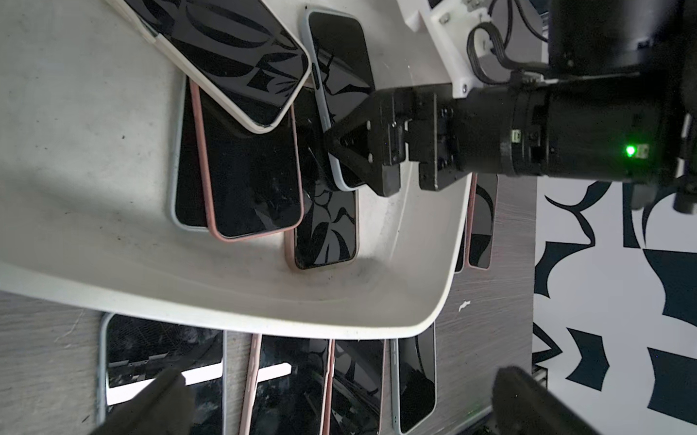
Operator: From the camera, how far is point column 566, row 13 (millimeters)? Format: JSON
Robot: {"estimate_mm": 155}
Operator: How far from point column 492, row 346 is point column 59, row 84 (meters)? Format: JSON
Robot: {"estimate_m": 0.609}
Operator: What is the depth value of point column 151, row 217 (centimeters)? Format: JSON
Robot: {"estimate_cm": 20.4}
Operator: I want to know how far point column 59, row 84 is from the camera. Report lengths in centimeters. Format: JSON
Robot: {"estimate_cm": 17.0}
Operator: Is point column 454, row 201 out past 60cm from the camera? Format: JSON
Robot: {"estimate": false}
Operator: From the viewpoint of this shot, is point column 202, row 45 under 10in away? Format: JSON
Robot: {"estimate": true}
